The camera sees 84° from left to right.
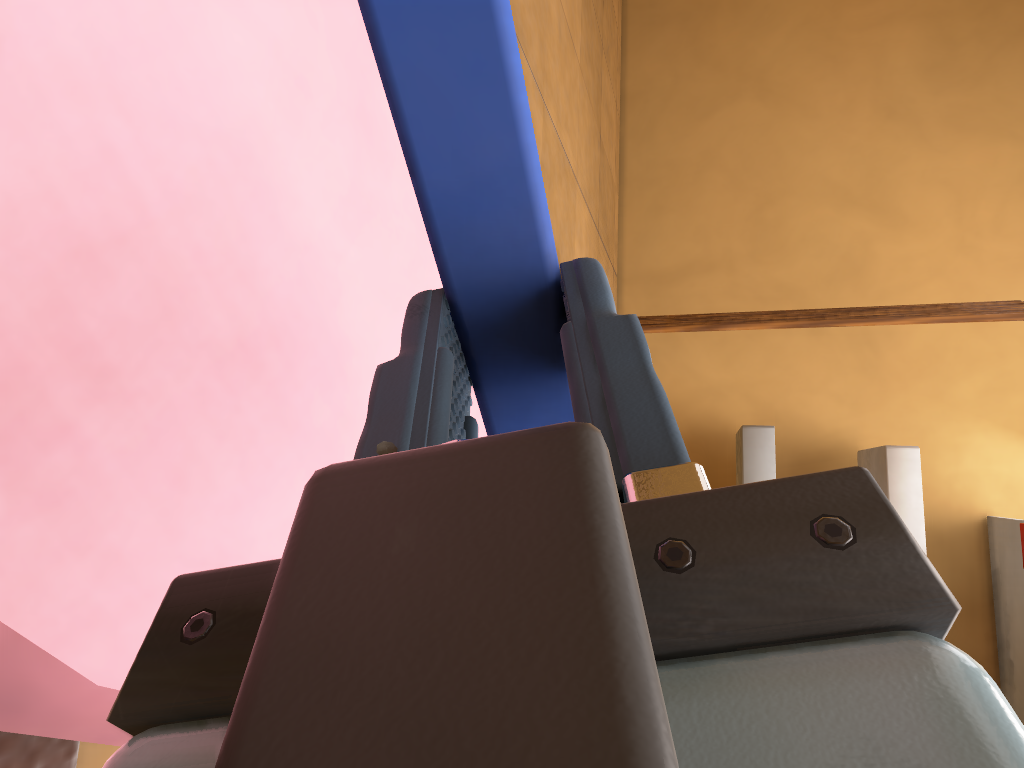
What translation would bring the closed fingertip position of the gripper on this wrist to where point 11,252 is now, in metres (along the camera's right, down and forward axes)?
(-0.141, -0.019, 0.004)

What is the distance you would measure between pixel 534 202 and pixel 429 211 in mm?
25

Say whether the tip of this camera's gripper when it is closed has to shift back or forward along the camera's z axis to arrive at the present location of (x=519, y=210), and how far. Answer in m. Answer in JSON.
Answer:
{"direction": "back", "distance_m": 0.024}

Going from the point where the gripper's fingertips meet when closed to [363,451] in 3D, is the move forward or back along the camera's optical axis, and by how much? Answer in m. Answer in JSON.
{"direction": "back", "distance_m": 0.050}

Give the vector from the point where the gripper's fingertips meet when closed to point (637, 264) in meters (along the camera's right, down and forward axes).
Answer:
(0.608, -0.561, 2.614)

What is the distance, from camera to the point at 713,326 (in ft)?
6.26

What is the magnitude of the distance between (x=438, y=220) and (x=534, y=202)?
0.90 inches

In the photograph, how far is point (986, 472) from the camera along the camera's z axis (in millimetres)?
2206

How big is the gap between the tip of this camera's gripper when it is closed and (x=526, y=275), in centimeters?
1.9

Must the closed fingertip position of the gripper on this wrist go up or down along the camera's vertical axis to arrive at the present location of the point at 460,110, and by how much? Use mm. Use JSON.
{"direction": "up", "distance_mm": 40}

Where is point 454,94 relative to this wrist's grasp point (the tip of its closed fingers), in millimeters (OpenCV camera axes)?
(-12, -43, -37)

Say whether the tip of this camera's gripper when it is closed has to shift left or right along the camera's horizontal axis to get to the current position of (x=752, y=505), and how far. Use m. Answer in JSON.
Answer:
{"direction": "right", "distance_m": 0.029}

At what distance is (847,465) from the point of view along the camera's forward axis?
235.7cm

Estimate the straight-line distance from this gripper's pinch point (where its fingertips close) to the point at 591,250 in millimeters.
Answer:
2067

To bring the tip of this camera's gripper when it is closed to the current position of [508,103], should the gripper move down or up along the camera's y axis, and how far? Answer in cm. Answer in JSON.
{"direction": "up", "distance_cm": 4.1}

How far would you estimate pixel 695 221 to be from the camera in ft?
8.91

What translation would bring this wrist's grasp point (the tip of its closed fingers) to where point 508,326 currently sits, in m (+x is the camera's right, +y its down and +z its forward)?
(-0.001, 0.003, -0.009)

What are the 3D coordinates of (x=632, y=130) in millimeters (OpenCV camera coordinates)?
(609, -1282, 2891)

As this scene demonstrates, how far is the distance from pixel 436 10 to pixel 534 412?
97mm

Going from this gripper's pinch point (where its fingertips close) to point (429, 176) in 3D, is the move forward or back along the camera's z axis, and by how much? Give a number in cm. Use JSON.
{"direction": "back", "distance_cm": 2.8}
